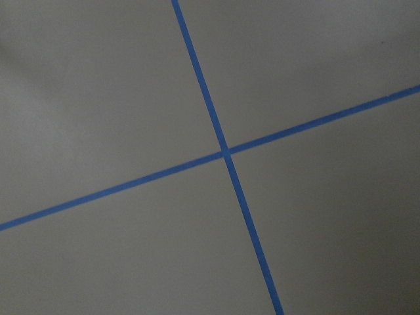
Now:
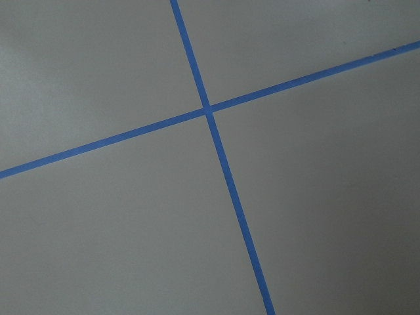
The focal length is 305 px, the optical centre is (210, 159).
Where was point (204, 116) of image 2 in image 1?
[222, 158]
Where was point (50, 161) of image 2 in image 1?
[78, 204]
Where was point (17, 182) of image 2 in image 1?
[48, 223]
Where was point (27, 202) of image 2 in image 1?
[57, 242]
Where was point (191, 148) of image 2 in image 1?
[211, 190]
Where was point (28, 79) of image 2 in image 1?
[59, 126]
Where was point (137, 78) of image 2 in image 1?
[159, 123]
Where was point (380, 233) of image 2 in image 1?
[404, 275]
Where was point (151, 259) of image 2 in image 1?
[173, 299]
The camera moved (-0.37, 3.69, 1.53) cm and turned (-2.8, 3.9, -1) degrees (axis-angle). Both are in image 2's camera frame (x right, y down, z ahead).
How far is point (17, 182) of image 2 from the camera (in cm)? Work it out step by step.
Match in image 1: (48, 223)
Lens distortion: small
Corrected for the turn = (48, 223) rotated by (2.8, -3.9, 1) degrees = (21, 207)
Shift in y = 207 - 182 = 25 px
Pixels from centre = 207 - 159 = 48 px
Depth = (focal length · move down - pixels from centre · move ahead) / shift = (305 · 3.69 - 48 · 1.53) / 25 = (1125.45 - 73.44) / 25 = 1052.01 / 25 = 42.1 cm
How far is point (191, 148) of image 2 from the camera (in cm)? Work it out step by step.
Match in image 1: (211, 190)
Lens distortion: small
Corrected for the turn = (211, 190) rotated by (2.8, -3.9, 1) degrees = (190, 175)
Shift in y = 175 - 148 = 27 px
Pixels from centre = 175 - 159 = 16 px
Depth = (focal length · move down - pixels from centre · move ahead) / shift = (305 · 3.69 - 16 · 1.53) / 27 = (1125.45 - 24.48) / 27 = 1100.97 / 27 = 40.8 cm
